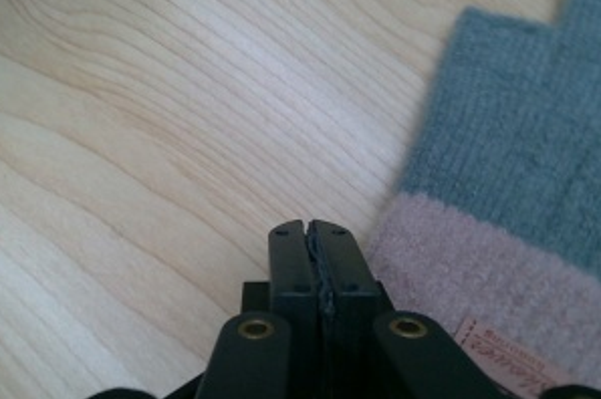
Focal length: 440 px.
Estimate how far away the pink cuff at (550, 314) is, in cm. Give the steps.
Actual size ≈ 3.7 cm
Edge pixels: (510, 387), (576, 269)
Size in pixels = √((576 − 510)² + (387 − 269)²) = 135 px
Depth = focal length × actual size ÷ size in pixels = 440 × 3.7 ÷ 135 = 12.1 cm
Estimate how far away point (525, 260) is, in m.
0.119
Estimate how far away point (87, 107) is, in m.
0.138
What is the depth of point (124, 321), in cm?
12.1
